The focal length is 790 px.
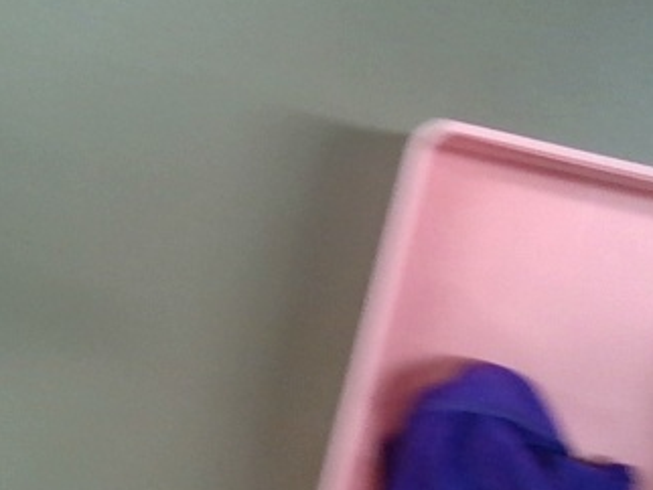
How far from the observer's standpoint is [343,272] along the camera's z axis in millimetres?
447

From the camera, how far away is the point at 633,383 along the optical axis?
1.497 ft

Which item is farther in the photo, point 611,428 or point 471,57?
point 611,428

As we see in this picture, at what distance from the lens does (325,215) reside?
17.37 inches

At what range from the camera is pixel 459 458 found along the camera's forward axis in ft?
1.42

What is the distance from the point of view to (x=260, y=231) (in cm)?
44.3

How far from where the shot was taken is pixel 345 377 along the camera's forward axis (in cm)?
45.8

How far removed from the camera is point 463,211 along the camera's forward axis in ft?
1.44

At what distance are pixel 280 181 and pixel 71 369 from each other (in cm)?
16.9

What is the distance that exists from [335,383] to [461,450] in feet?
0.27

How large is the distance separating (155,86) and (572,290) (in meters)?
0.26

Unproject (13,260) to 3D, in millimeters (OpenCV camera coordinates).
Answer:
(-183, 9, 446)

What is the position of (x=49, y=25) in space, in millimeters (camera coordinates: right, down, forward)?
(-150, -119, 425)

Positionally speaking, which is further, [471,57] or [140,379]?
[140,379]

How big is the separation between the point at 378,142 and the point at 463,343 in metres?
0.12

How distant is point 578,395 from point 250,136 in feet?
0.78

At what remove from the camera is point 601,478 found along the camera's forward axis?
439mm

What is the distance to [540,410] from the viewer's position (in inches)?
17.42

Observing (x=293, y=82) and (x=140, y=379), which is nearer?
(x=293, y=82)

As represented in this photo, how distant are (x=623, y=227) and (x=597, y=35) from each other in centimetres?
10.2

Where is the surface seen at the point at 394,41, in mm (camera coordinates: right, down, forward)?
(35, -106, 426)
